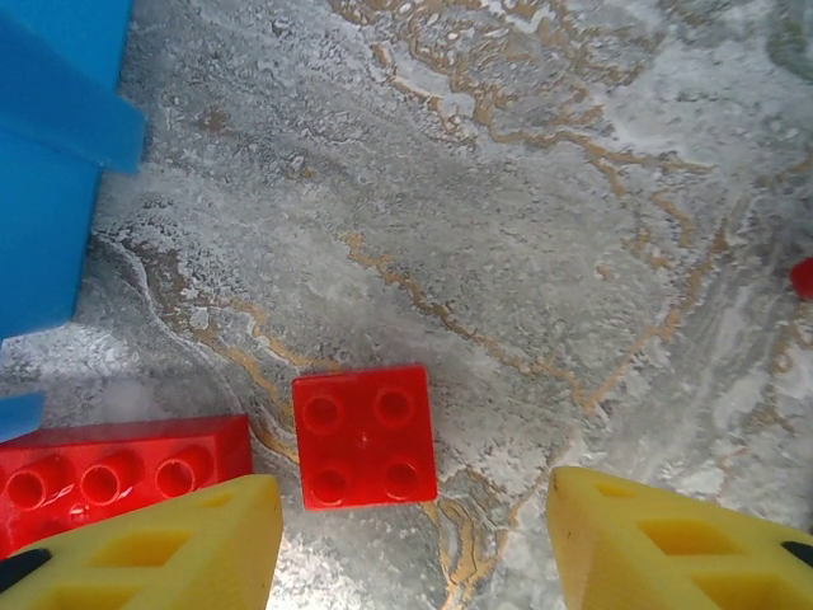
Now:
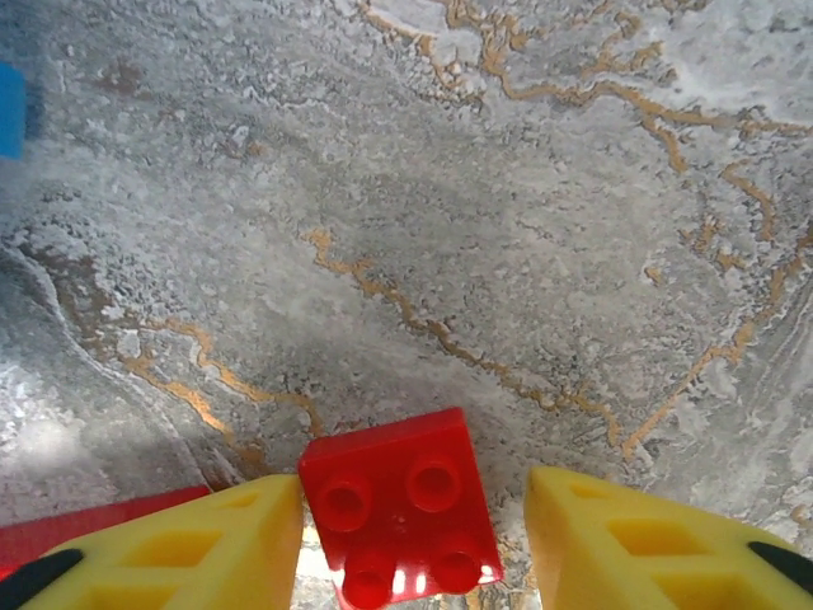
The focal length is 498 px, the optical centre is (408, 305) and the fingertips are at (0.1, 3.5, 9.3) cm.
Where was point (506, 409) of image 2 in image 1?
[492, 374]
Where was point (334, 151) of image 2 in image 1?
[366, 176]
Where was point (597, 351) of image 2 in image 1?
[562, 329]
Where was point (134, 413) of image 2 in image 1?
[198, 374]
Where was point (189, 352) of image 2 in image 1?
[247, 325]
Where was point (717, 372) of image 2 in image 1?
[654, 347]
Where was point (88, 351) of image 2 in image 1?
[166, 323]
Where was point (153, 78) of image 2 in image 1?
[235, 121]
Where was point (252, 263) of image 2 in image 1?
[300, 257]
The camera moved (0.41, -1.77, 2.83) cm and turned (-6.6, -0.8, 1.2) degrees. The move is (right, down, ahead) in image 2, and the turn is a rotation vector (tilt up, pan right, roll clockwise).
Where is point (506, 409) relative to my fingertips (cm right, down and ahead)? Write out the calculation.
In image 1: (492, 374)
Lens distortion: small
Without the rotation = (492, 374) rotated by (6.6, 0.8, -1.2) degrees = (499, 314)
Disparity in y = 314 − 409 = -95 px
Pixels from centre = 314 − 305 = 9 px
Depth = (focal length × move down − pixels from centre × move ahead) ÷ disparity = (498 × (-1.77) − 9 × 2.83) ÷ (-95) = (-881.46 − 25.47) ÷ (-95) = -906.93 ÷ (-95) = 9.5 cm
Right of the camera = (x − centre x) × depth ÷ focal length = (506 − 408) × 9.5 ÷ 498 = 1.9 cm
Down from the camera = (y − centre y) × depth ÷ focal length = (409 − 305) × 9.5 ÷ 498 = 2.0 cm
From the fingertips = (right, down, depth) − fingertips = (1.9, 2.0, 9.5) − (0.1, 3.5, 9.3) = (1.8, -1.5, 0.2) cm
Between the fingers? maybe
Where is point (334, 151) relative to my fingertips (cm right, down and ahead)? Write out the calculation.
In image 1: (366, 176)
Lens distortion: small
Without the rotation = (366, 176) rotated by (6.6, 0.8, -1.2) degrees = (368, 114)
Disparity in y = 114 − 151 = -37 px
Pixels from centre = 114 − 305 = -191 px
Depth = (focal length × move down − pixels from centre × move ahead) ÷ disparity = (498 × (-1.77) − (-191) × 2.83) ÷ (-37) = (-881.46 − (-540.53)) ÷ (-37) = -340.93 ÷ (-37) = 9.2 cm
Right of the camera = (x − centre x) × depth ÷ focal length = (334 − 408) × 9.2 ÷ 498 = -1.4 cm
Down from the camera = (y − centre y) × depth ÷ focal length = (151 − 305) × 9.2 ÷ 498 = -2.8 cm
From the fingertips = (right, down, depth) − fingertips = (-1.4, -2.8, 9.2) − (0.1, 3.5, 9.3) = (-1.5, -6.3, -0.1) cm
Between the fingers? no
